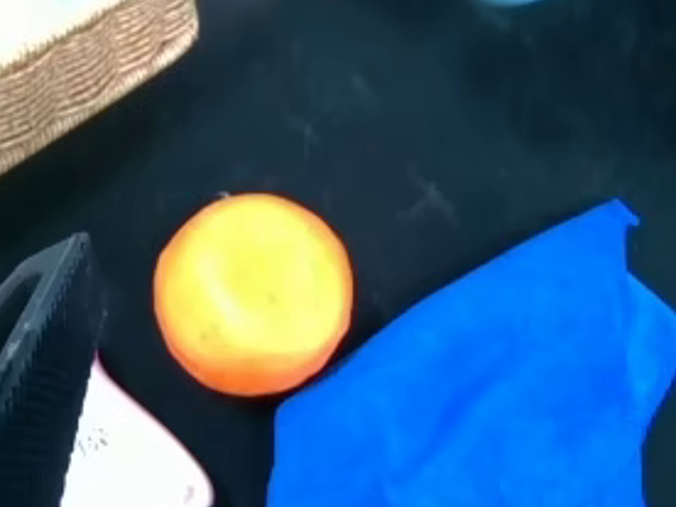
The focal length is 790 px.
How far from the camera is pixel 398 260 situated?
0.351 m

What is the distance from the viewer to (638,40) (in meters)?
0.450

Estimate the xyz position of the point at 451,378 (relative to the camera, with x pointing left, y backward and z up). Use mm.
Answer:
(-43, -301, -48)

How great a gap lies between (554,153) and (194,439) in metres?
0.227

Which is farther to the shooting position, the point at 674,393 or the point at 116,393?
the point at 674,393

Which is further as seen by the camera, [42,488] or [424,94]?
[424,94]

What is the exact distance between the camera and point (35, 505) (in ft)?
0.304

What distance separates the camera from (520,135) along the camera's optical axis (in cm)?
39.9

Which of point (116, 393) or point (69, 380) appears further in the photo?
point (116, 393)

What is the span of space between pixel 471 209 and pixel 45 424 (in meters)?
0.297

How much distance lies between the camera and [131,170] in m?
0.337

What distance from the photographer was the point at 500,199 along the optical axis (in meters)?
0.379

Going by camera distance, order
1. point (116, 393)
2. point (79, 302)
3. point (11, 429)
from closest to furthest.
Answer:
point (11, 429), point (79, 302), point (116, 393)

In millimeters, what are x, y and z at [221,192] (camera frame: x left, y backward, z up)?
(50, -344, 26)

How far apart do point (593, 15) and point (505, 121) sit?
10.2cm

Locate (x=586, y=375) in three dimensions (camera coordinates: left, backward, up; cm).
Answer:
(-9.8, -31.1, -4.8)

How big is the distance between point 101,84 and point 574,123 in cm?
23.5

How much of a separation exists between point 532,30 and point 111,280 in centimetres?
26.3

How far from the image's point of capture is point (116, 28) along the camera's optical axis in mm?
315

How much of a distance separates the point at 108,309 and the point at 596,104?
0.272 m

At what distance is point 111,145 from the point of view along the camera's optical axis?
34.0cm

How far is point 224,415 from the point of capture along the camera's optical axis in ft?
0.995

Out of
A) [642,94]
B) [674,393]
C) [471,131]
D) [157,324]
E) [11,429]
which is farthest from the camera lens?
[642,94]
